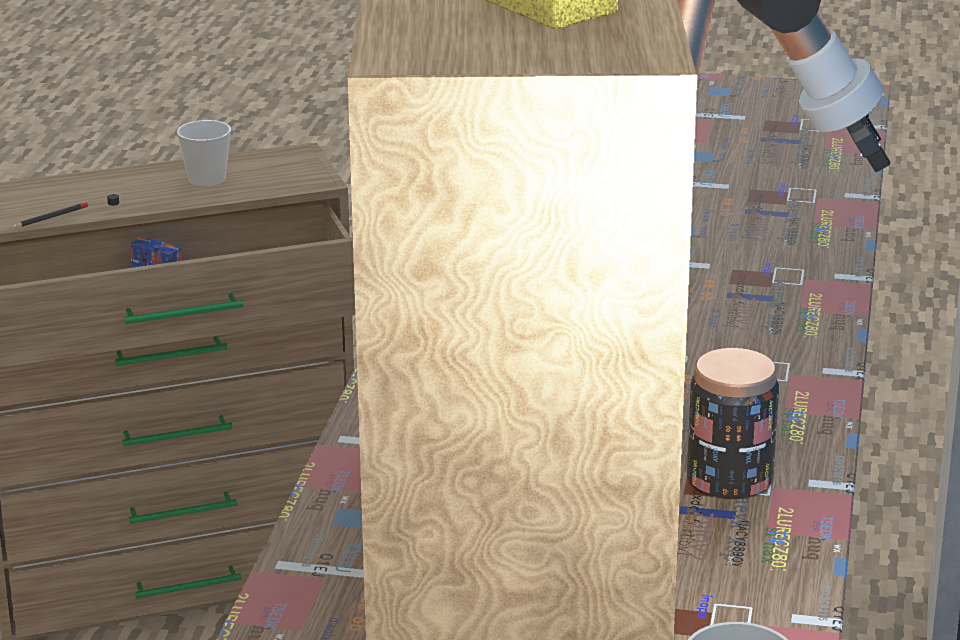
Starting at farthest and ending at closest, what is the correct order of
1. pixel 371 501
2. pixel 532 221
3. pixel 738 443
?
1. pixel 738 443
2. pixel 371 501
3. pixel 532 221

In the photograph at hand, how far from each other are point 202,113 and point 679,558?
11.579ft

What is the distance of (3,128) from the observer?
5.377 metres

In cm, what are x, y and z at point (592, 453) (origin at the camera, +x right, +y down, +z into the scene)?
(8.8, 10.4, 178.1)

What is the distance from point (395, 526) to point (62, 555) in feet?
5.776

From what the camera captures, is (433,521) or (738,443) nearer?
(433,521)

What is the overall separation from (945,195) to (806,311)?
8.353 feet

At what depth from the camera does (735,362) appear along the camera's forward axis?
7.155 ft

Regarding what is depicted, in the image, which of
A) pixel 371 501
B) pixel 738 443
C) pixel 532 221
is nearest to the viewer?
pixel 532 221

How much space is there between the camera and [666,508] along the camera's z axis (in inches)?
71.05

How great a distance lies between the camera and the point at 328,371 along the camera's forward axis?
3.457 metres

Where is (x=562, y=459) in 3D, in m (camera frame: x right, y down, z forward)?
(0.065, 0.109, 1.783)

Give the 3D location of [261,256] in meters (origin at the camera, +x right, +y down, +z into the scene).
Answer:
(-0.306, -0.089, 3.184)

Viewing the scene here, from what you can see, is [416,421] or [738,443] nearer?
[416,421]

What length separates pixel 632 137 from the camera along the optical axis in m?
1.661

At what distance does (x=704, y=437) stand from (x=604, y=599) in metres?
0.370

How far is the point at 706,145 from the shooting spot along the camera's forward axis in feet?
9.817

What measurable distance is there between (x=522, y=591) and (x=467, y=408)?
0.574 ft

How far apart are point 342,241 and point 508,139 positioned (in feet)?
5.151

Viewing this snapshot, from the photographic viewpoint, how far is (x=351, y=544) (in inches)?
83.86

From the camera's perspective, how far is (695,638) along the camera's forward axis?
6.009 ft

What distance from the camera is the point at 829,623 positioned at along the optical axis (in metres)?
2.012

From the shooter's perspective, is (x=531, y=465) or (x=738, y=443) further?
(x=738, y=443)
